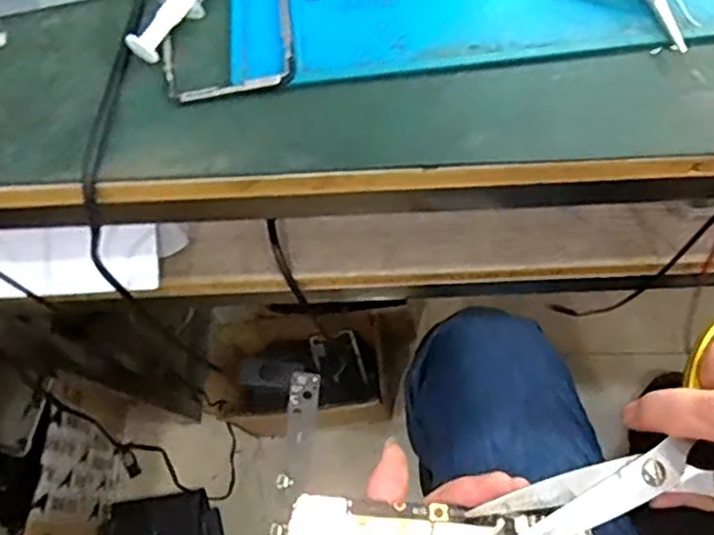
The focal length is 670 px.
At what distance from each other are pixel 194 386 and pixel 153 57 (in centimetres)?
68.8

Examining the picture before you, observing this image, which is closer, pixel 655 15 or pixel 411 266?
pixel 655 15

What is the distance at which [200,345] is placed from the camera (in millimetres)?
960

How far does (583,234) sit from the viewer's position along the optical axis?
446mm

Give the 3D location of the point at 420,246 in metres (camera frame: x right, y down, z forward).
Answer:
(0.044, -0.015, 0.456)

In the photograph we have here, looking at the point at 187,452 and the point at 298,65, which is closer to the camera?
the point at 298,65

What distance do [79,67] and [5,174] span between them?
69 mm

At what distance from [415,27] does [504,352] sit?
0.273 m

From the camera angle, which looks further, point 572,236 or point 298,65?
point 572,236

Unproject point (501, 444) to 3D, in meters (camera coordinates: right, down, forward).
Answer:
(0.106, 0.130, 0.485)

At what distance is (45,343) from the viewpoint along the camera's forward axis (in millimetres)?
658

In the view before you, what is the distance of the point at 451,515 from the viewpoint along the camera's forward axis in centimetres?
25.4

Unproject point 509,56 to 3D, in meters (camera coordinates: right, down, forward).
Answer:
(0.077, -0.107, 0.327)

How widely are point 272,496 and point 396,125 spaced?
0.825 meters

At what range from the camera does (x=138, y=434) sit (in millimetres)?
1057

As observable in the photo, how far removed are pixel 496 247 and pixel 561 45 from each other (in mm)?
160

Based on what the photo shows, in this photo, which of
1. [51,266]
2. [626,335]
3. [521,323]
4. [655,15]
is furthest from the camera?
[626,335]

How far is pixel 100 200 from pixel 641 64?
0.278 m

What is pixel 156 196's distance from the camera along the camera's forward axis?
34.1 centimetres

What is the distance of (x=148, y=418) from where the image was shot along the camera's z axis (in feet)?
3.468

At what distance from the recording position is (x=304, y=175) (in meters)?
0.323

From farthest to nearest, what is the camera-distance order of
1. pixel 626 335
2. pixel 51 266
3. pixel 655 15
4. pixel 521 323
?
pixel 626 335
pixel 521 323
pixel 51 266
pixel 655 15

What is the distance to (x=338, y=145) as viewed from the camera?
1.075ft
